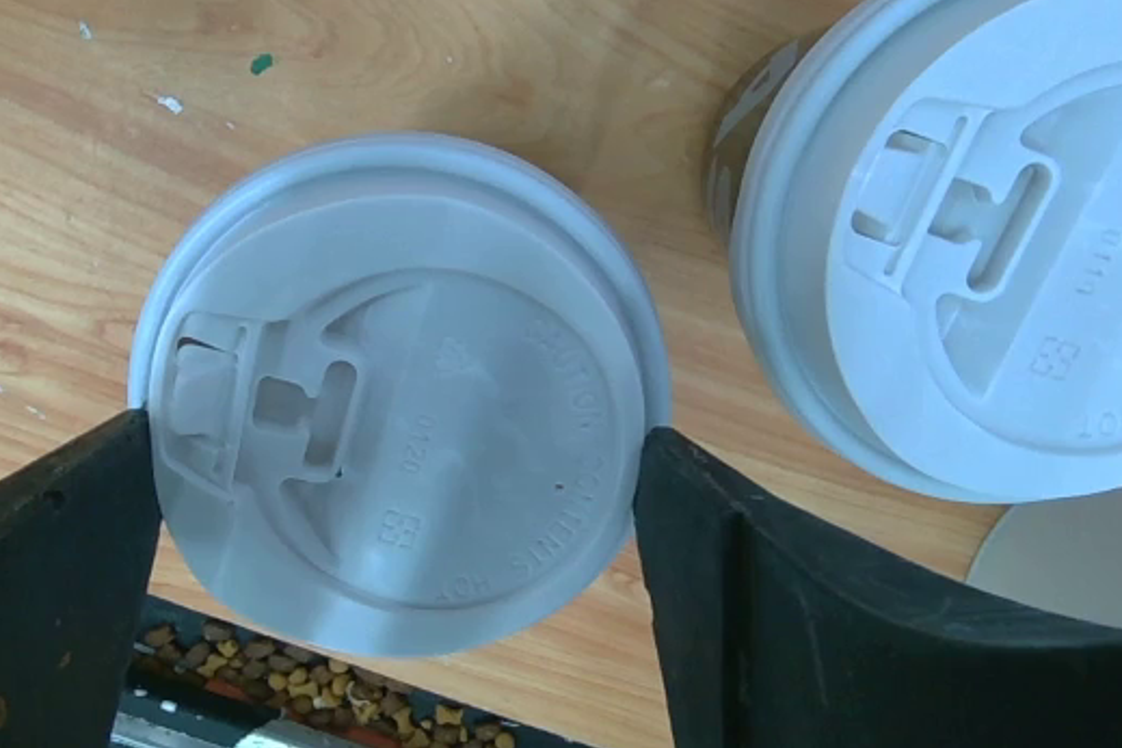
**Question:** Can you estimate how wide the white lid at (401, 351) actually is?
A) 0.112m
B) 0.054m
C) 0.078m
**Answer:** C) 0.078m

